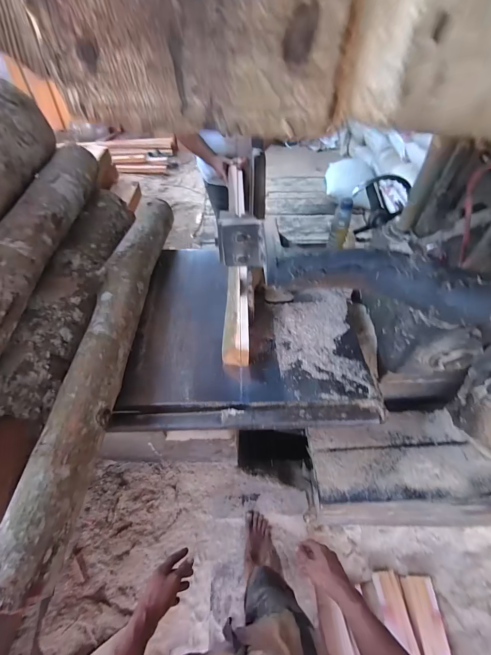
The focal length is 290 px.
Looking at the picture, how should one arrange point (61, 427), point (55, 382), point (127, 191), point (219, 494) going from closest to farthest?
point (61, 427) → point (55, 382) → point (219, 494) → point (127, 191)

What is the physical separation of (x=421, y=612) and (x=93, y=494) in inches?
56.66

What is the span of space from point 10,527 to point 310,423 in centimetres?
61.7

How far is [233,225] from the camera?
590 mm

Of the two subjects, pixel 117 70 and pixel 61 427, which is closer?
pixel 117 70

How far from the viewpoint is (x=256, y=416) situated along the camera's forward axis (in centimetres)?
72.4

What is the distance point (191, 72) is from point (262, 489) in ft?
4.85

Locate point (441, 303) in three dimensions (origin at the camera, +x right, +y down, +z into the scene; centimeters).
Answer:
(28.8, -3.4, 42.0)

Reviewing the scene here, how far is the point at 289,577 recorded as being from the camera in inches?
43.32

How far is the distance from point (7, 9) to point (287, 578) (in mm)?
1521

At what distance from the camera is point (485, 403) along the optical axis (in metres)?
0.75

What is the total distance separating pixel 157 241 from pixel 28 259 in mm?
411

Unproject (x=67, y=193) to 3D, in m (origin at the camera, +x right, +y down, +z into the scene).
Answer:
(-0.542, -0.403, 0.900)

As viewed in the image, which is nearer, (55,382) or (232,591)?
(55,382)

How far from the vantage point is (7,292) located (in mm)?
637

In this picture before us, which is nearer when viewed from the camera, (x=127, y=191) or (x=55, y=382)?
(x=55, y=382)

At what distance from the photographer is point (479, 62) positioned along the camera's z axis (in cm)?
11.3

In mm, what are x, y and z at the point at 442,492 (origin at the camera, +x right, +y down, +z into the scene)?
(553, 466, 771)

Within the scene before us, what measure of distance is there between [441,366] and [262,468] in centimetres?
98.3

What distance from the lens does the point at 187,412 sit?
72.6 centimetres

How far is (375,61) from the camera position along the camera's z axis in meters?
0.12

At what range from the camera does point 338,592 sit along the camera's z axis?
1.564ft

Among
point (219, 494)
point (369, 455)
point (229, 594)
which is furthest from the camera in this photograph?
point (219, 494)
